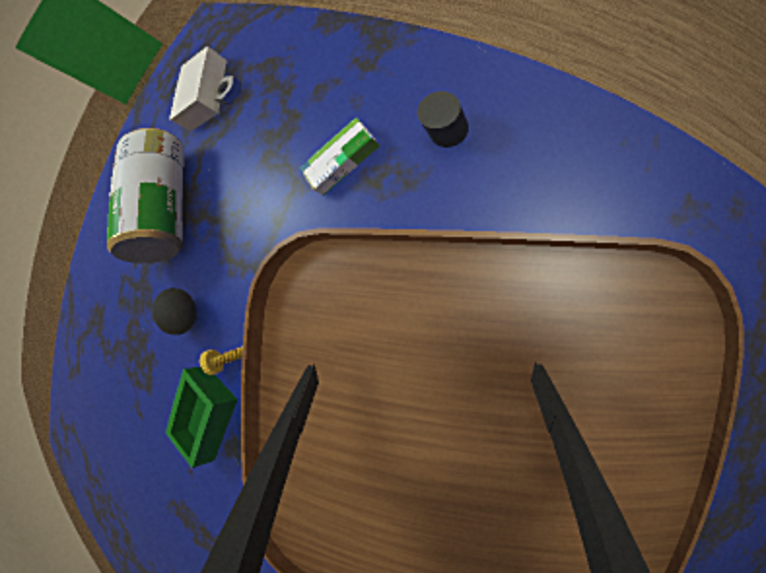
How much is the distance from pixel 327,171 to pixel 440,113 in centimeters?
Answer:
8.2
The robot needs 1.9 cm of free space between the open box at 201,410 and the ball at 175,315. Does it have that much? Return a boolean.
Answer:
True
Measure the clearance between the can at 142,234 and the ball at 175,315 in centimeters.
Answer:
3.7
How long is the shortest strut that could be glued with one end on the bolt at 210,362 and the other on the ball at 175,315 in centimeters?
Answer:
2.6
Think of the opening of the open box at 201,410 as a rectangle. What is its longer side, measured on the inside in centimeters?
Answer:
6.2
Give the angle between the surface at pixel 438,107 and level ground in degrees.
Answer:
0
